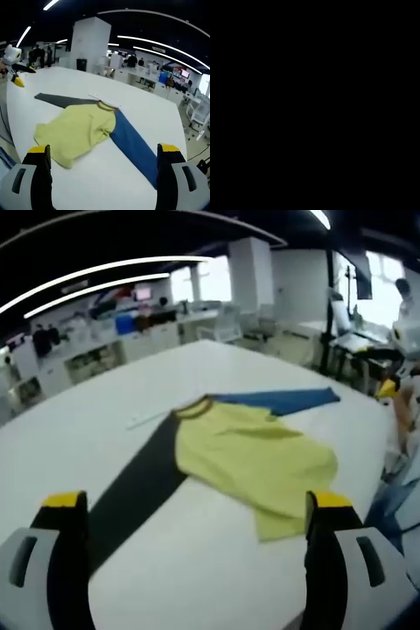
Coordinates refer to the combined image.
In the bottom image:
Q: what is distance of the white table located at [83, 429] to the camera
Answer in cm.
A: Roughly 49.5 centimeters.
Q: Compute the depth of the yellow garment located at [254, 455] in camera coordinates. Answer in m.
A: I'd say 0.382 meters.
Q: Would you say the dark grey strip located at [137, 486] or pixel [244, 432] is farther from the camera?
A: Pixel [244, 432] is the farther one.
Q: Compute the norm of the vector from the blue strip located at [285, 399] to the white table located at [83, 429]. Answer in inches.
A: Just about 25.4 inches.
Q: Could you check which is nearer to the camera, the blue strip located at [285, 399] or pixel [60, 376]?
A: That's the blue strip located at [285, 399].
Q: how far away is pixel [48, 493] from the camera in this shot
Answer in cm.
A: Roughly 29.4 centimeters.
